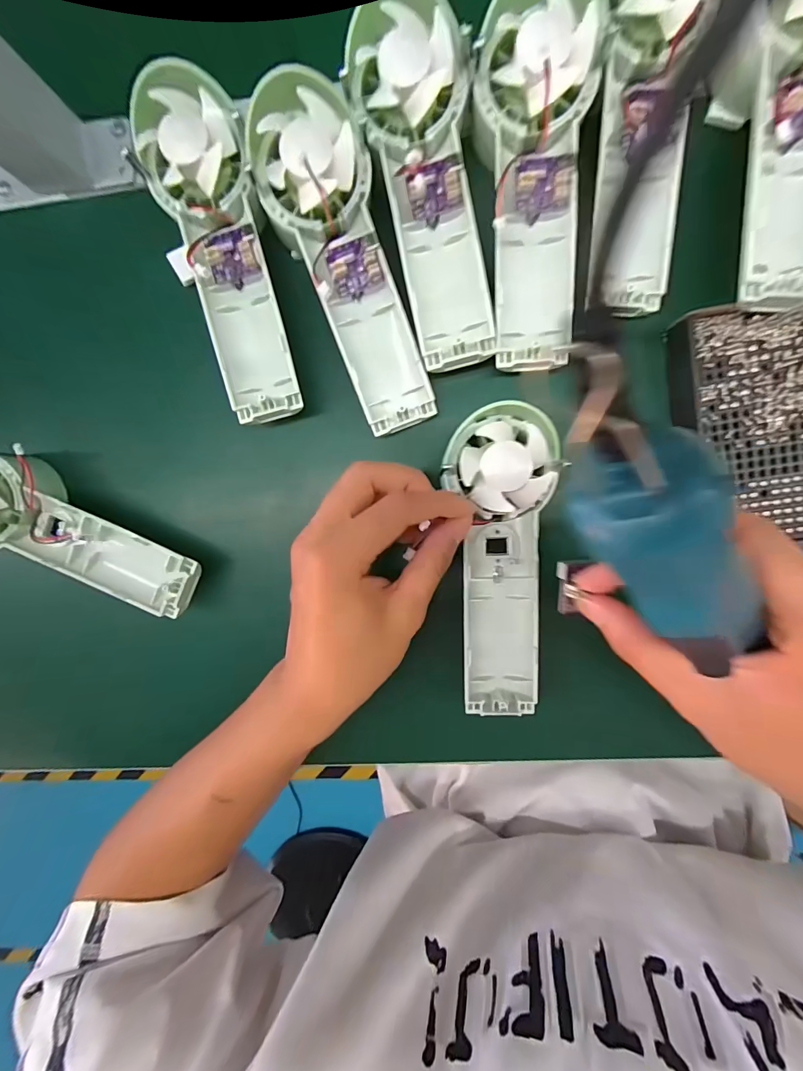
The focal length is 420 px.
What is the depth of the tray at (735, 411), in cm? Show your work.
Edge pixels: (802, 308), (802, 547)
Actual size ≈ 13.6 cm
Size in the image = 547 − 308 = 239 px
Distance from the camera = focal length × actual size / size in the image = 420 × 13.6 / 239 = 23.9 cm
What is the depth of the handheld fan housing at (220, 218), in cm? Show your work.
Edge pixels: (169, 56), (250, 423)
Actual size ≈ 21.5 cm
Size in the image = √((250 − 169)² + (423 − 56)²) = 376 px
Distance from the camera = focal length × actual size / size in the image = 420 × 21.5 / 376 = 24.0 cm
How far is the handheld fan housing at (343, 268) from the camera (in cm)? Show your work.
Edge pixels: (277, 66), (399, 430)
Actual size ≈ 21.9 cm
Size in the image = √((399 − 277)² + (430 − 66)²) = 384 px
Distance from the camera = focal length × actual size / size in the image = 420 × 21.9 / 384 = 24.0 cm
